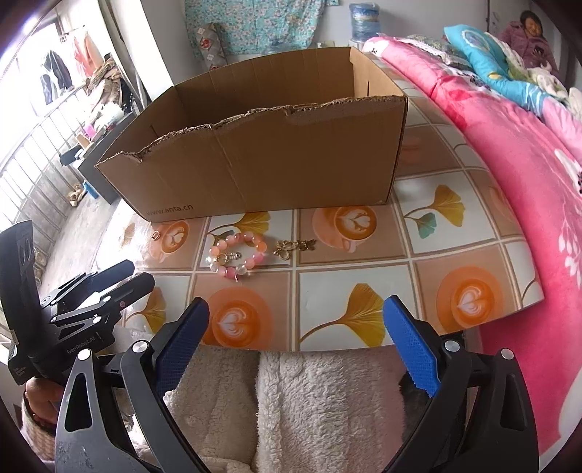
Give me the depth of the point at 313,424. [centimeters] Leave out the unit.
13.0
Give me the depth of the point at 256,107. [centimeters] Leave out the unit.
31.9
Give me the depth of the point at 365,244. [centimeters] Leave out the unit.
17.8
Give me the depth of the point at 432,303. [centimeters] Leave out the unit.
14.1
Give me the depth of the point at 192,215. [centimeters] Leave out the unit.
22.7
Give me the depth of the point at 120,336. [centimeters] Leave out the unit.
16.6
How far does the camera sit from the point at 384,56 (centimeters)? Leave out the unit.
53.2
